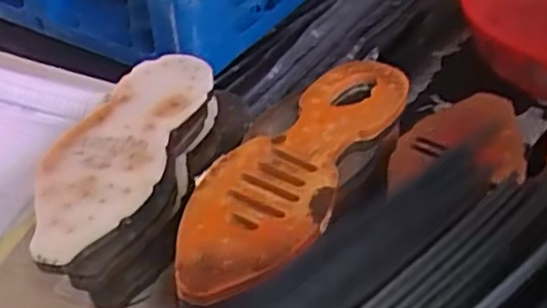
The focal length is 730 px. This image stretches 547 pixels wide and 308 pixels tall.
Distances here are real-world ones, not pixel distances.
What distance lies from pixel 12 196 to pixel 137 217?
8.16 inches

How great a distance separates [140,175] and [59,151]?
0.09 meters

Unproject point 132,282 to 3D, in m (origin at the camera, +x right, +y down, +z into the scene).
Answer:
(-0.117, 0.107, 0.609)

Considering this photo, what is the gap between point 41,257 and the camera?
54.8 centimetres

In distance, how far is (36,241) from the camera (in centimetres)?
55.5

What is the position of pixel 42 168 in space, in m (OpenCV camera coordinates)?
(-0.200, 0.013, 0.631)

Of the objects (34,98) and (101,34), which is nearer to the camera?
(34,98)

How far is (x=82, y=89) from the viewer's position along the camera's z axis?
0.85m

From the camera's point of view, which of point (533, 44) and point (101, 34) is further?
point (533, 44)

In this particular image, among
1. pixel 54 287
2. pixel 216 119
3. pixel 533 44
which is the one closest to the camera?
pixel 54 287

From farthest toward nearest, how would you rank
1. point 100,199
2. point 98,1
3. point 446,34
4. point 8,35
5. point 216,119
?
1. point 446,34
2. point 8,35
3. point 98,1
4. point 216,119
5. point 100,199

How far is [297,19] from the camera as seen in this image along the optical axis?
115.3 centimetres

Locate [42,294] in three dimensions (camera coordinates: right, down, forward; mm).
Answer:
(-215, 131, 680)

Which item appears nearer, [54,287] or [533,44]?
[54,287]

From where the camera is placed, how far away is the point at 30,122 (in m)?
0.84

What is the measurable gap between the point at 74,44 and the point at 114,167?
54.2cm

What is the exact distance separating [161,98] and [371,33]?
0.82m

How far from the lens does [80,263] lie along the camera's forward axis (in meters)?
0.56

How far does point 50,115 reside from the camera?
0.84 metres

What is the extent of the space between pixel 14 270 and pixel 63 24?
1.621 feet

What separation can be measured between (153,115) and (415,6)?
40.40 inches

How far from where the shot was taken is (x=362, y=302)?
18.8 cm

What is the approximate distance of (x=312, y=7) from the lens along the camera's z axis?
3.896 feet
